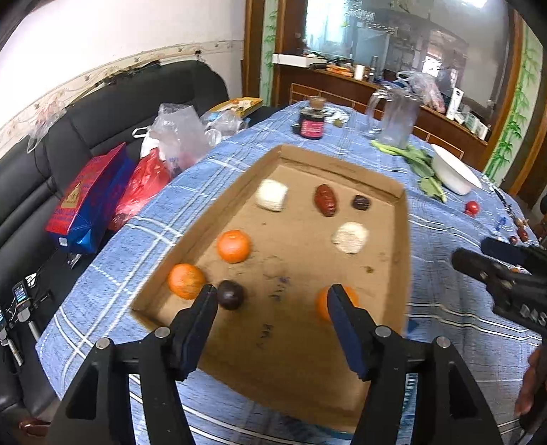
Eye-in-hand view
**Checking: how far is the blue-checked tabletop at x=452, y=311 from my camera right now? Measure in cm. Leave out the unit.**
17.8

**The blue-checked tabletop at x=452, y=311 from the spot at x=337, y=144, distance? Measure in cm. Leave out the unit.**
36.7

**Report the depth value at the spot at x=284, y=402. Measure in cm. Leave out the unit.**
11.3

**What's the camera depth reading for the spot at x=337, y=144? Measure in cm. Leave out the unit.**
41.8

**If I'm looking through this camera, how far away is the spot at x=172, y=249? Measure in cm. Leave out the unit.**
17.8

